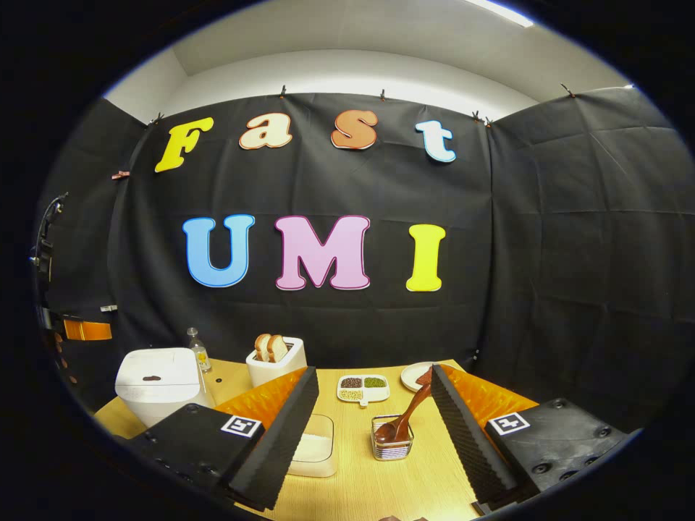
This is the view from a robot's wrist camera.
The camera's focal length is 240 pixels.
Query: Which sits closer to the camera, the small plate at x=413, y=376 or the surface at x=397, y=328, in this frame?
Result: small plate at x=413, y=376
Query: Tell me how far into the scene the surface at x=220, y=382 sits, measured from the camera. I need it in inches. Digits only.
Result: 23.7
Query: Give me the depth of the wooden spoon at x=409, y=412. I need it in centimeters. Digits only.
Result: 35.2
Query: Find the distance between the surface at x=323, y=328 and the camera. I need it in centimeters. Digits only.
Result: 87.0
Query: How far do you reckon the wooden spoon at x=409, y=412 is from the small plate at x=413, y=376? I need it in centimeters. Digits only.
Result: 32.8
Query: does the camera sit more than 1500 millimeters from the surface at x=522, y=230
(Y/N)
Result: N
